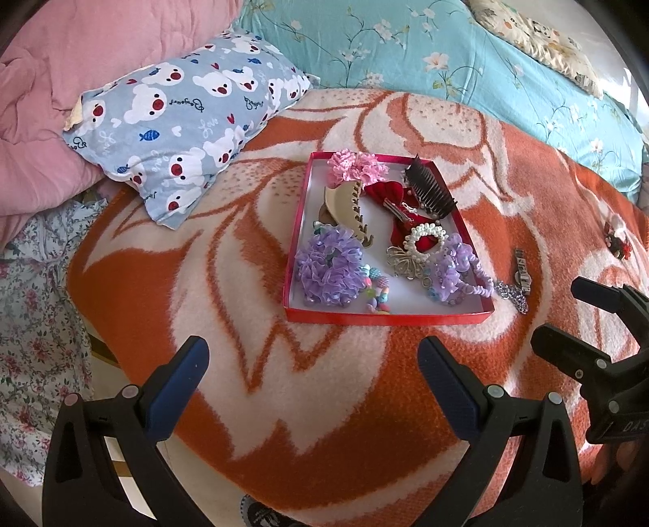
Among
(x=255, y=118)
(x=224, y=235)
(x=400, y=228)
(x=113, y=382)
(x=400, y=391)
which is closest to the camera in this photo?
(x=400, y=391)

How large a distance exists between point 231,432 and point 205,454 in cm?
5.1

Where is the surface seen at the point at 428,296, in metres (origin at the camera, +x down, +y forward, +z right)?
(0.032, 0.245, 0.123)

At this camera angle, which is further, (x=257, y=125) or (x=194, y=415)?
(x=257, y=125)

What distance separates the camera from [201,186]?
1.236 feet

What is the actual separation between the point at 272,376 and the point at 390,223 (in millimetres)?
231

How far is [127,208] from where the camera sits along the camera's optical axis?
1.239 feet

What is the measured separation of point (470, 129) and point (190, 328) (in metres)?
0.668

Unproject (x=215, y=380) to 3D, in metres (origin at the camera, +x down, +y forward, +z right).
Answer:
(0.118, 0.227, -0.100)

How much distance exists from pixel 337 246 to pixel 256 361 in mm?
135

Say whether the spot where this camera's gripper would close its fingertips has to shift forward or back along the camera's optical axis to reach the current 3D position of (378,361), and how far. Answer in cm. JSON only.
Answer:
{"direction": "forward", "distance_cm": 7.8}

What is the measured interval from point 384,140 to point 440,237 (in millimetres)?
273

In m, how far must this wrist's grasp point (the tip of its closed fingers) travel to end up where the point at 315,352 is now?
0.094

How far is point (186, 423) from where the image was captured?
0.715 ft

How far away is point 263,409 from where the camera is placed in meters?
0.206

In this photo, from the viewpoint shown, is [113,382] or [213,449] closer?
[213,449]

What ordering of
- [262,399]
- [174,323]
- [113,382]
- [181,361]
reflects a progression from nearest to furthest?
[181,361] < [262,399] < [174,323] < [113,382]

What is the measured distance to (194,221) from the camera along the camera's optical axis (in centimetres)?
34.1

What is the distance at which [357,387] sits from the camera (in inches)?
7.60

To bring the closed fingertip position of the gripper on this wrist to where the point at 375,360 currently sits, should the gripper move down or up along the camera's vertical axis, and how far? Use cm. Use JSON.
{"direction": "down", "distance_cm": 5.0}

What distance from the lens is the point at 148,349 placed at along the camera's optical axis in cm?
23.7

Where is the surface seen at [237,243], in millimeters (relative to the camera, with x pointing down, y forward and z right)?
(-28, 304, -93)

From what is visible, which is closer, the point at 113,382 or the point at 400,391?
the point at 400,391

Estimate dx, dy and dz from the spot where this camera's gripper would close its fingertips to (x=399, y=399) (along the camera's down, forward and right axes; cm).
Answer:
(7.8, 5.2, 7.4)

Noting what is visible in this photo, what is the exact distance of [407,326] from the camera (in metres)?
0.230

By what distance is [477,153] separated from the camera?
418 mm

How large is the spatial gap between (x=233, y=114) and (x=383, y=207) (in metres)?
0.305
